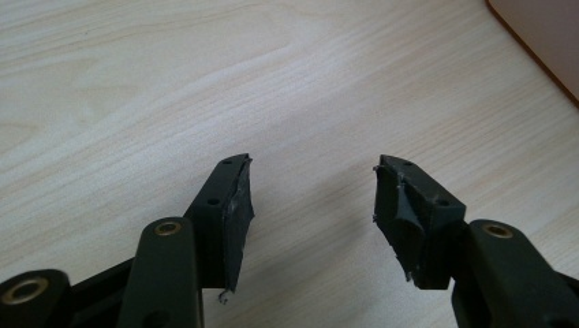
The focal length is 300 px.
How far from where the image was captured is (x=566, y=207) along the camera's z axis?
0.415 feet

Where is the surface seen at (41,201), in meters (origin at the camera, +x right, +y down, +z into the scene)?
(-0.089, 0.014, 0.106)

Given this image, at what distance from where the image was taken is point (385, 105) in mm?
134

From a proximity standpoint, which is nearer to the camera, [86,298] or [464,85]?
[86,298]

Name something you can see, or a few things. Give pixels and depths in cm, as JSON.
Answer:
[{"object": "box", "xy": [546, 41], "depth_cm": 14.0}]

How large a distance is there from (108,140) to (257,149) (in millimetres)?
59

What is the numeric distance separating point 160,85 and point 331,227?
0.307 ft

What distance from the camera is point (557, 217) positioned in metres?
0.125

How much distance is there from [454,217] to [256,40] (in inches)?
4.42

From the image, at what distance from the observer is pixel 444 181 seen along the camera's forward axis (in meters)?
0.125

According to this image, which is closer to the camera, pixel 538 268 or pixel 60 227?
pixel 538 268

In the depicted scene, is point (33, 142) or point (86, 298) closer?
point (86, 298)

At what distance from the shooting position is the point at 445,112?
0.444 feet

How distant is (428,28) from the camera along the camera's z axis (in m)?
0.150

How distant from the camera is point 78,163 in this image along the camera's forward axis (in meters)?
0.113

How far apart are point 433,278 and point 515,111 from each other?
0.368 feet

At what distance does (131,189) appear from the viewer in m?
0.112

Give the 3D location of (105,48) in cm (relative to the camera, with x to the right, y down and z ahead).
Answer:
(-8.1, -5.1, 13.0)
